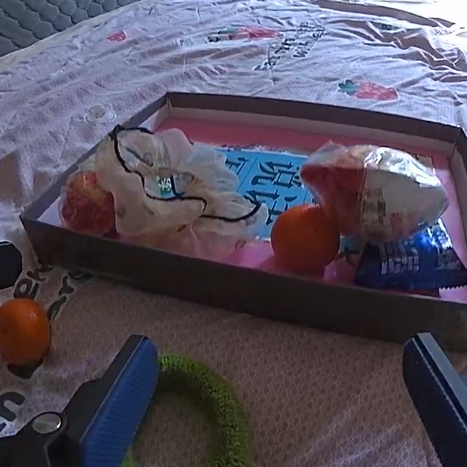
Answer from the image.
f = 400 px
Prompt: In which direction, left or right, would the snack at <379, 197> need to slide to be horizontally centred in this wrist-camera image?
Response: left

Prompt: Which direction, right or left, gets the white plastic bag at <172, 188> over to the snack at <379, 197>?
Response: right

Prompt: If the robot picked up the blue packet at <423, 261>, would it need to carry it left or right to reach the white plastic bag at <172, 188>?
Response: left

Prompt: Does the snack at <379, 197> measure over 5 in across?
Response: No.

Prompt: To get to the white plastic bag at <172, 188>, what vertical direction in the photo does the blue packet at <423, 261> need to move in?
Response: up

